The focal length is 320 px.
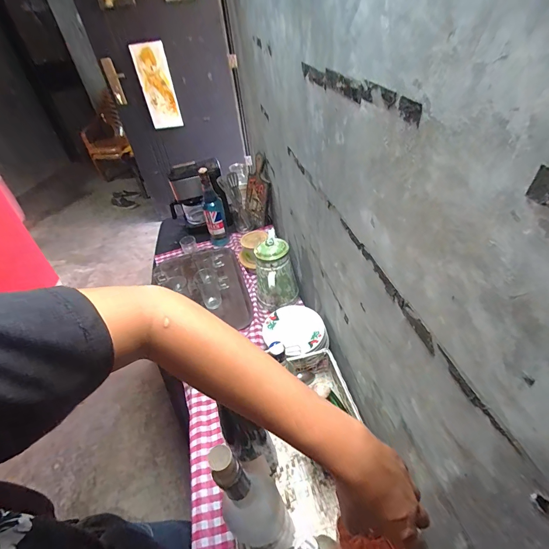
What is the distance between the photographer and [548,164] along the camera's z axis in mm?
185

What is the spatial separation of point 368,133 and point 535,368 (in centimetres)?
30.3

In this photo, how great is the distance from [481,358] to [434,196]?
14.8 centimetres

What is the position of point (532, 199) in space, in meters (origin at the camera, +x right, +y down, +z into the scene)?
(0.160, -0.046, 0.199)

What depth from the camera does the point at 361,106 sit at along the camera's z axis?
1.303ft

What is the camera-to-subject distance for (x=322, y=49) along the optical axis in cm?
48.9

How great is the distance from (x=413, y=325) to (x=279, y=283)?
0.555m

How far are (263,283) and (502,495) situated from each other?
0.719 m

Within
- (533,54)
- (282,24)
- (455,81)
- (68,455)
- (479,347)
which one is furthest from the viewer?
(68,455)

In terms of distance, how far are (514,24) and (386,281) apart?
294mm

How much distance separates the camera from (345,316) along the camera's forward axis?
0.658 meters

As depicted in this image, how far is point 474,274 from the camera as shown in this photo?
0.265m

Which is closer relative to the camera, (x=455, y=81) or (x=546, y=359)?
(x=546, y=359)

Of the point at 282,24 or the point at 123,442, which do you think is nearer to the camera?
the point at 282,24

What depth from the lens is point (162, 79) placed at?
2394mm

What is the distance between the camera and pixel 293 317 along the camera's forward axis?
829 mm

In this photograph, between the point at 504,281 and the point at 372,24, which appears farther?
the point at 372,24

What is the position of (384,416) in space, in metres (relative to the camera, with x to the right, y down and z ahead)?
(0.188, 0.242, 0.549)

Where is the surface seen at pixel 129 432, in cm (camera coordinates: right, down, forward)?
(-68.5, 74.5, 151.7)

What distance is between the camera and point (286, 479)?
610mm

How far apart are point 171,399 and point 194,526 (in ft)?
3.624

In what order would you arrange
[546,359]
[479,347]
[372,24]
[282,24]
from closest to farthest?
[546,359]
[479,347]
[372,24]
[282,24]

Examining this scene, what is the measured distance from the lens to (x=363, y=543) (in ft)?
1.358
